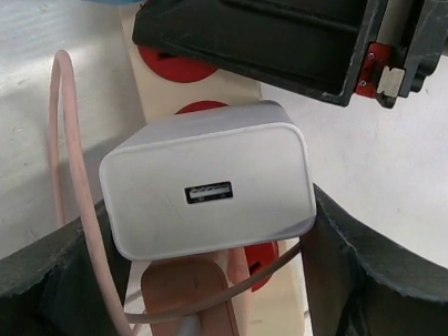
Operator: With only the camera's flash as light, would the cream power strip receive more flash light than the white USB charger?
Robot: no
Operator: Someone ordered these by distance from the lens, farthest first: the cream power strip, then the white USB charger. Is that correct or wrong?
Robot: correct
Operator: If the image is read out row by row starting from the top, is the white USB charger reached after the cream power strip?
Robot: yes
